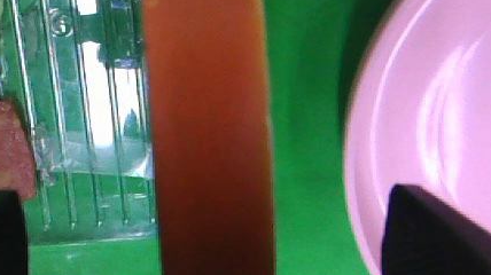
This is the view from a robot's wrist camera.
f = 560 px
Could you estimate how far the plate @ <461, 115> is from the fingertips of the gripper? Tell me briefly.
The plate @ <461, 115> is 147 millimeters away.
